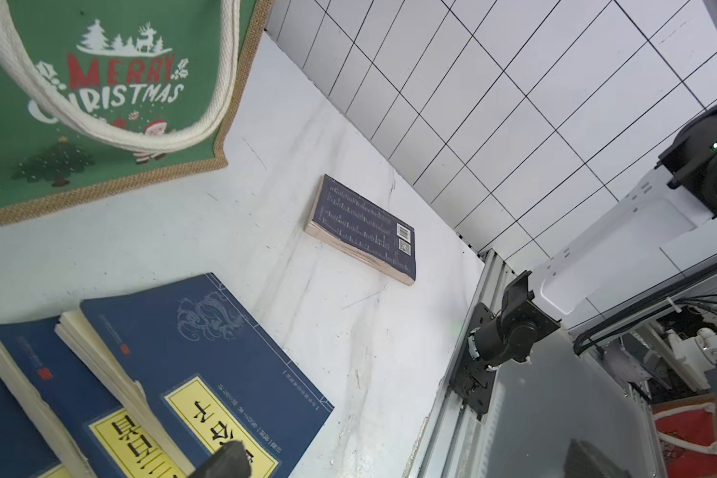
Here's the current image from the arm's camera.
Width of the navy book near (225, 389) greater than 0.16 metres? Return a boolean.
false
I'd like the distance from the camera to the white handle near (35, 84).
0.171 metres
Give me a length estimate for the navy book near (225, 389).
0.181 metres
